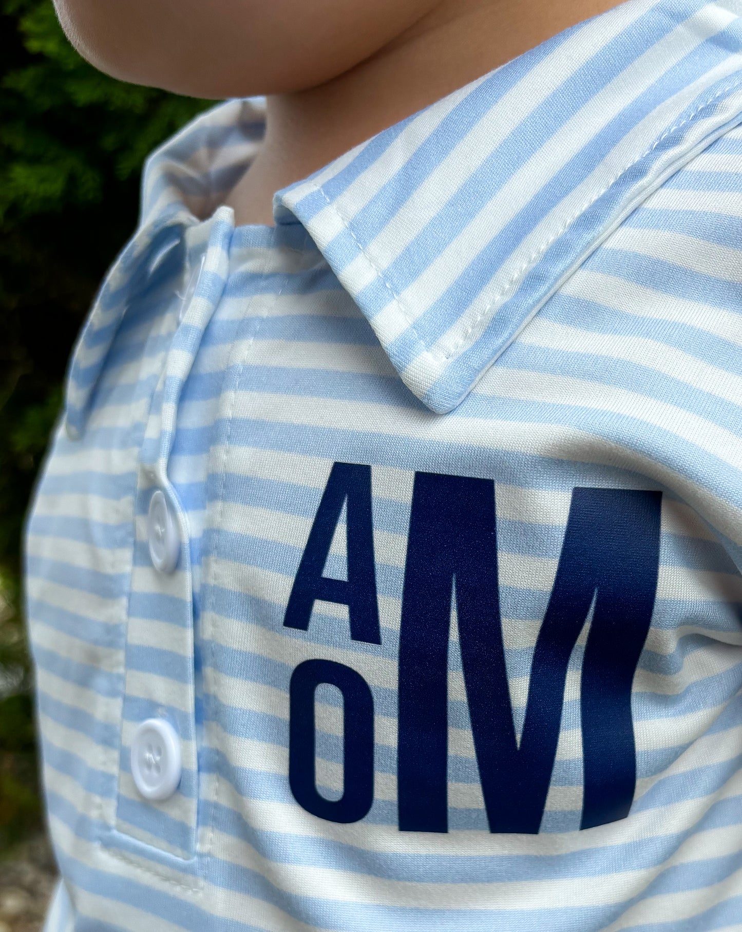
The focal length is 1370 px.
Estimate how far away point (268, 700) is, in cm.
19.6
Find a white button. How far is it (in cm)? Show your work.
Location: (155, 759)
Endpoints: (154, 719), (157, 800)
Span in the image = sqrt((157 - 154)^2 + (800 - 719)^2) = 81 px
True span: about 1.2 cm
Distance from the camera = focal length * true span / span in the image = 1370 * 1.2 / 81 = 20.3 cm
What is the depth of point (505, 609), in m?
0.182
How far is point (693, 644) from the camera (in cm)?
18.8
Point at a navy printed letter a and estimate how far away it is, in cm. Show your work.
Location: (358, 556)
Endpoints: (348, 463), (350, 635)
Span in the image = sqrt((350 - 348)^2 + (635 - 463)^2) = 172 px
True span: about 2.4 cm
Distance from the camera = focal length * true span / span in the image = 1370 * 2.4 / 172 = 19.1 cm
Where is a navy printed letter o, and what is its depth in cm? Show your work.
Location: (350, 740)
Endpoints: (324, 660), (339, 820)
Span in the image = sqrt((339 - 324)^2 + (820 - 660)^2) = 161 px
True span: about 2.2 cm
Distance from the camera = focal length * true span / span in the image = 1370 * 2.2 / 161 = 18.7 cm
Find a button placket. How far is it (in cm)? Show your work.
Location: (168, 606)
Endpoints: (149, 848), (195, 228)
Span in the image = sqrt((195 - 149)^2 + (848 - 228)^2) = 622 px
True span: about 9.4 cm
Distance from the camera = focal length * true span / span in the image = 1370 * 9.4 / 622 = 20.7 cm
